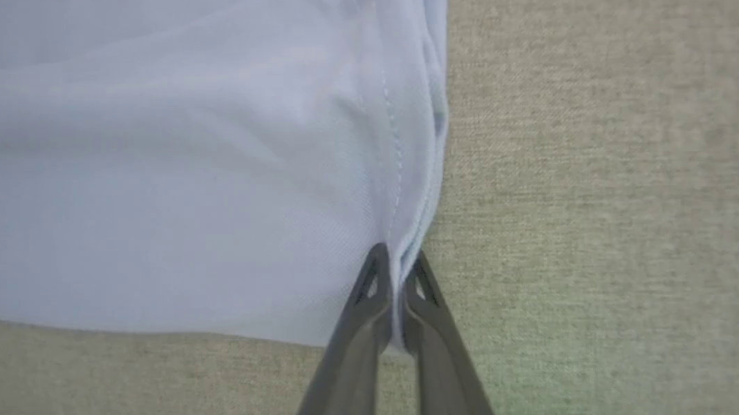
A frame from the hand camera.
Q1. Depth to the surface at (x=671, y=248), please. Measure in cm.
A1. The surface at (x=671, y=248) sits about 8.5 centimetres away.

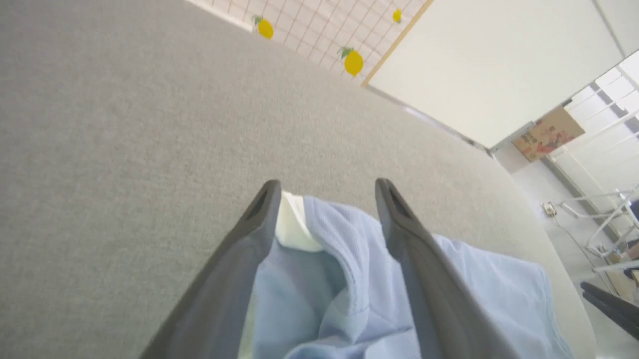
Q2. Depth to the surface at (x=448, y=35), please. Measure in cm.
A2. The surface at (x=448, y=35) sits about 103.2 centimetres away.

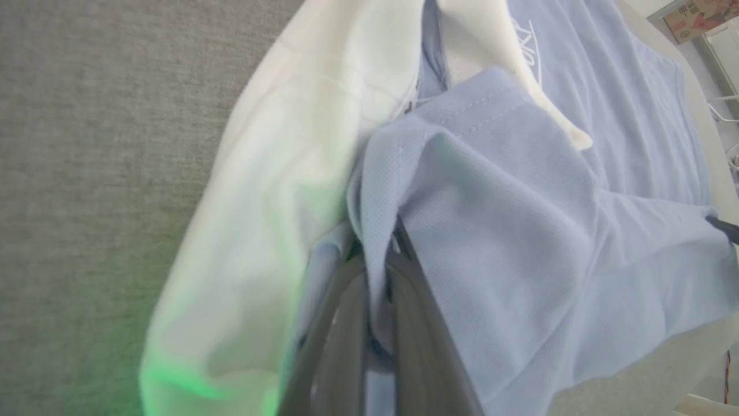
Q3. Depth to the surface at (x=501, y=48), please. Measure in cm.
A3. The surface at (x=501, y=48) sits about 11.8 centimetres away.

